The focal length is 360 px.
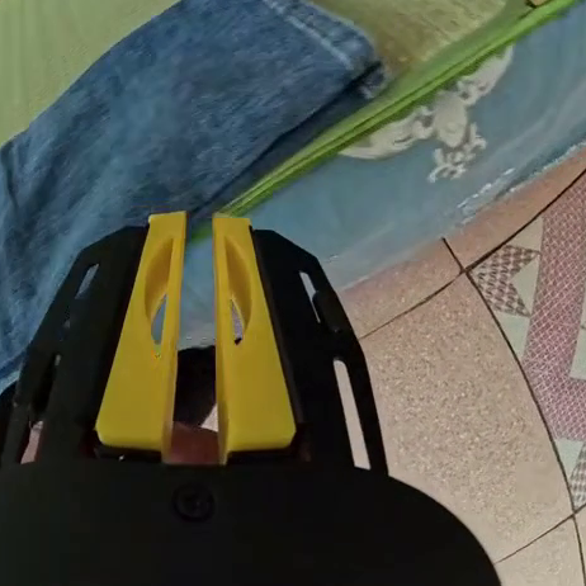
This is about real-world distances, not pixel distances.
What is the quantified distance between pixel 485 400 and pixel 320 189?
800 mm

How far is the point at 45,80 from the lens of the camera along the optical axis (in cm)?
34.4

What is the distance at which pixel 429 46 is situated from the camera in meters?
0.242

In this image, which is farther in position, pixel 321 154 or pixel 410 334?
pixel 410 334

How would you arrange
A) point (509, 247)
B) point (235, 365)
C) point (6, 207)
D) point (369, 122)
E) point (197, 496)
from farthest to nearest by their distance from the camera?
point (509, 247)
point (6, 207)
point (369, 122)
point (235, 365)
point (197, 496)

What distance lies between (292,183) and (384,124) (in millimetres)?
80

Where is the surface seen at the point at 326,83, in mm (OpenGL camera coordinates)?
(32, 153, -239)

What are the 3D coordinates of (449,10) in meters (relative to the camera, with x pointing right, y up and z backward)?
(0.154, 0.228, -0.238)

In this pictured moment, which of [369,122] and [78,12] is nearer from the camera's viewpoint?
[369,122]

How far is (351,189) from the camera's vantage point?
0.891 feet

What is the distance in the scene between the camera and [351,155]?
248mm

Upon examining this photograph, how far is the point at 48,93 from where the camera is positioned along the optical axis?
0.338 meters

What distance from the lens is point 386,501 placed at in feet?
0.183

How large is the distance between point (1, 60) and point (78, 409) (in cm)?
70.2

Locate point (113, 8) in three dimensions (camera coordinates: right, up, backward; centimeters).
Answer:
(-22.8, 38.9, -34.0)

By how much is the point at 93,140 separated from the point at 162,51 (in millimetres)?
120

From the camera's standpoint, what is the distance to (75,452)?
54mm

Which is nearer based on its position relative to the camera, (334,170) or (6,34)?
(334,170)

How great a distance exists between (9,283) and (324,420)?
378 mm

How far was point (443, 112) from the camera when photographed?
0.787ft

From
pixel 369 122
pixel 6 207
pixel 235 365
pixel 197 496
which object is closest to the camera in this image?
pixel 197 496

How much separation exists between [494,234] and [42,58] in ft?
3.347

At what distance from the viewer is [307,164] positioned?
9.53 inches
